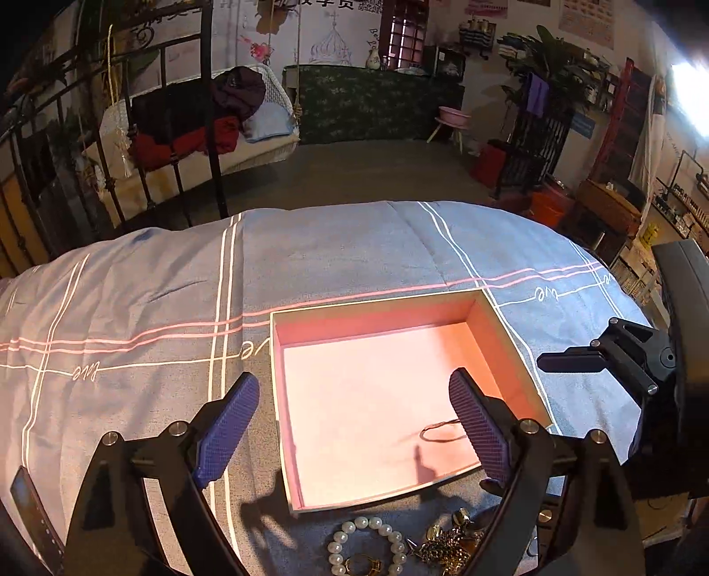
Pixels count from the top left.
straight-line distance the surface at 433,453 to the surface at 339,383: 3.9 inches
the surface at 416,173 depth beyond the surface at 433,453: 63.8 inches
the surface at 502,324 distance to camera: 8.5 inches
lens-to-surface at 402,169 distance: 72.3 inches
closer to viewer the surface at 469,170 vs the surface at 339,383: The surface at 339,383
